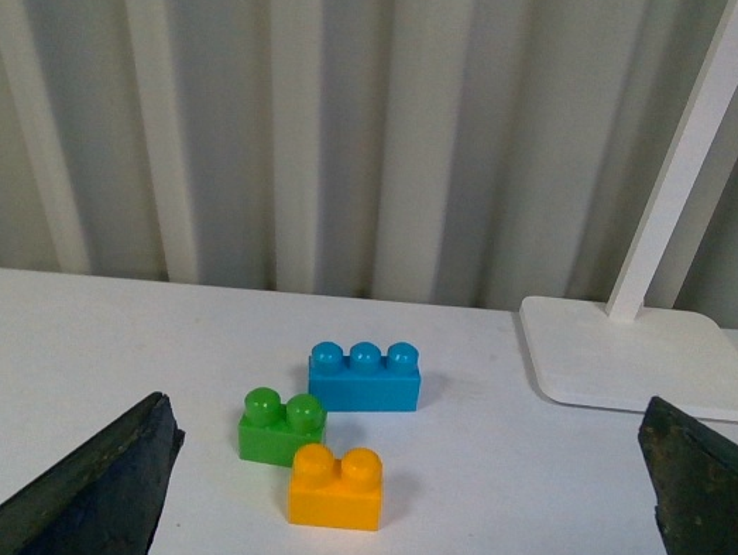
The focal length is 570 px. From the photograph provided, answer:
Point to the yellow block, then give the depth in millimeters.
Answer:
[337, 489], 377 millimeters

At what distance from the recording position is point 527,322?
623 millimetres

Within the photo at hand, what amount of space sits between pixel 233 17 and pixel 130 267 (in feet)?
1.121

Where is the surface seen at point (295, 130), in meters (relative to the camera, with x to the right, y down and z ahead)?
(-0.078, -0.155, 0.606)

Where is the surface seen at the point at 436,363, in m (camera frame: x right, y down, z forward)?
(0.069, 0.088, 0.576)

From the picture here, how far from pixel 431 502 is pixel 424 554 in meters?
0.045

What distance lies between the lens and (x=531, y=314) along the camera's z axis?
637 millimetres

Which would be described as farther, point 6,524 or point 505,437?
point 505,437

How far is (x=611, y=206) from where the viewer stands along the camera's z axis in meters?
0.664

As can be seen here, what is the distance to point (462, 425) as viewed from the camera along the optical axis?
495mm

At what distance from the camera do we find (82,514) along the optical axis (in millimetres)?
68

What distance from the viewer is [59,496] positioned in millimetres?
68

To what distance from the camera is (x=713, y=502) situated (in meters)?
0.080

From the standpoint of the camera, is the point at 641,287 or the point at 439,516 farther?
the point at 641,287

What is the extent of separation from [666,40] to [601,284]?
276 mm

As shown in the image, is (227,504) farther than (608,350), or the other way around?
(608,350)

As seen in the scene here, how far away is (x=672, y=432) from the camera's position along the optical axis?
9.0 centimetres

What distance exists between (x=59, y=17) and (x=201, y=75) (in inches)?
5.91
